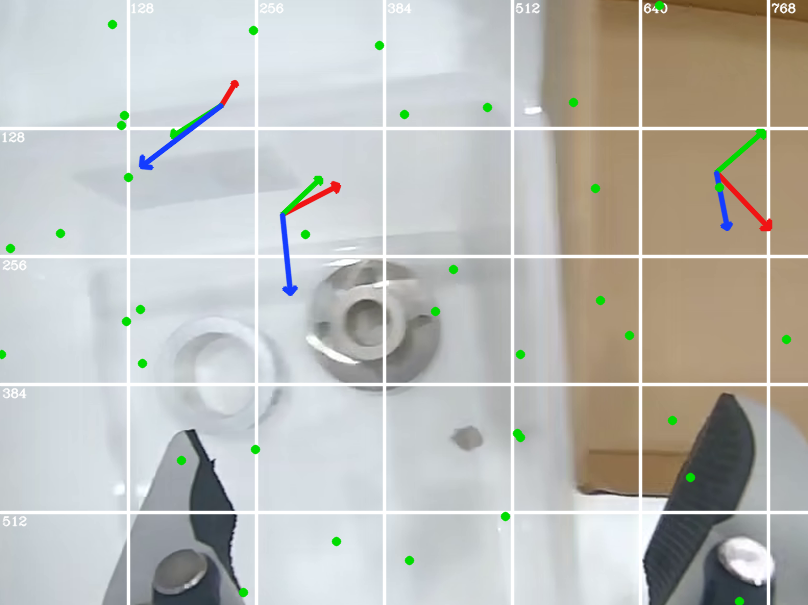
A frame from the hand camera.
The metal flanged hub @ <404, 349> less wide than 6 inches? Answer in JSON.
{"answer": true}
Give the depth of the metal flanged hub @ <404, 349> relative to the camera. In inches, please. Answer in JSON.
{"answer_in": 8.9}
